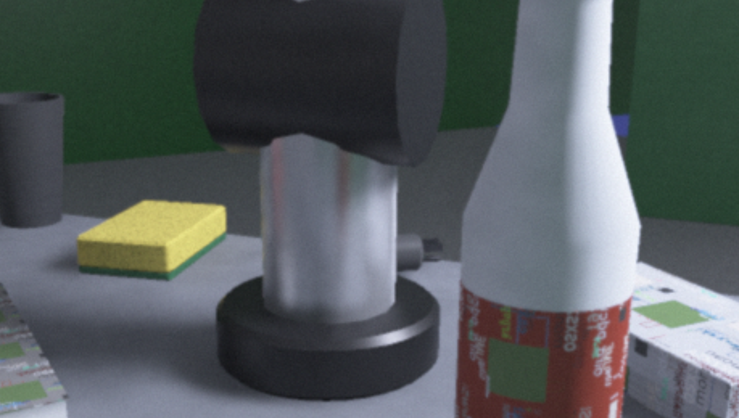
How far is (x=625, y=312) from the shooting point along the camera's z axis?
30.2cm

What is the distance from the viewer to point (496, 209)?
294 millimetres

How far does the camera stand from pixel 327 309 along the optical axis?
488 mm

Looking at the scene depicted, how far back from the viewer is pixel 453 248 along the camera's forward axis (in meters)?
2.865

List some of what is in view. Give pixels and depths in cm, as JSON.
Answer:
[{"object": "cup", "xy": [24, 155], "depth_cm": 76.9}, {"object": "bottle", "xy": [544, 299], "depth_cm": 28.9}, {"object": "sponge", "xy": [152, 240], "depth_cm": 66.0}]

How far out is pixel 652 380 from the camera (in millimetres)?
465

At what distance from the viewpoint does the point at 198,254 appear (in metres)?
0.708

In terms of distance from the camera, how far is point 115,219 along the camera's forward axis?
0.714 metres

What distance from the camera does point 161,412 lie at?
0.464m
